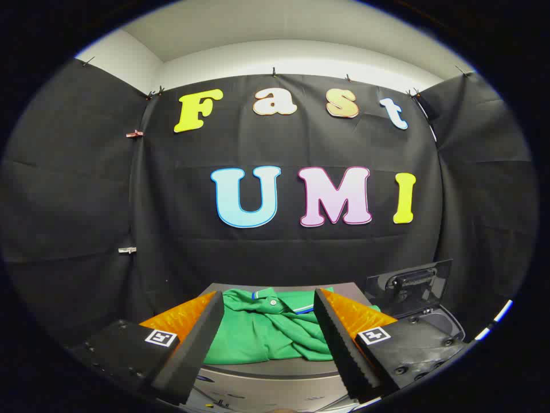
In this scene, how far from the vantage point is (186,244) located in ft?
2.911

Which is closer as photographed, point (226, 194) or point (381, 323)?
point (381, 323)

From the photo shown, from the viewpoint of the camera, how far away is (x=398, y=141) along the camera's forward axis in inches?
35.59

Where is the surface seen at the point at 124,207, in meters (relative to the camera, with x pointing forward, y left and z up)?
(0.782, 0.821, 0.003)

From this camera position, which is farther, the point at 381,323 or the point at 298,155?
the point at 298,155

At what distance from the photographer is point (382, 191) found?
35.22 inches

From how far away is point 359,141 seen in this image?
35.69 inches

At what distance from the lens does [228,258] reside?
88.7cm

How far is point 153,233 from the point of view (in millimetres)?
872

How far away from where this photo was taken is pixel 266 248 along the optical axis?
0.889m

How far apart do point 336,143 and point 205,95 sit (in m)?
0.840

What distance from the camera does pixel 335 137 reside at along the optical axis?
2.982 ft

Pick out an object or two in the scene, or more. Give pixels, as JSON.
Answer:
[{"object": "washing machine lid", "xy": [411, 286]}, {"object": "crumpled green polo shirt", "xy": [265, 335]}, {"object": "booth wall", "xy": [70, 200]}]

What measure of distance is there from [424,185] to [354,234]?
2.025 feet

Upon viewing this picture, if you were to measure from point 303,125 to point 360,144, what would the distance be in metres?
0.327

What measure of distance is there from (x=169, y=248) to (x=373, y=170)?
1211 millimetres

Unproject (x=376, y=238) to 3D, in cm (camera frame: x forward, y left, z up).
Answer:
(88.6, -54.1, -18.8)
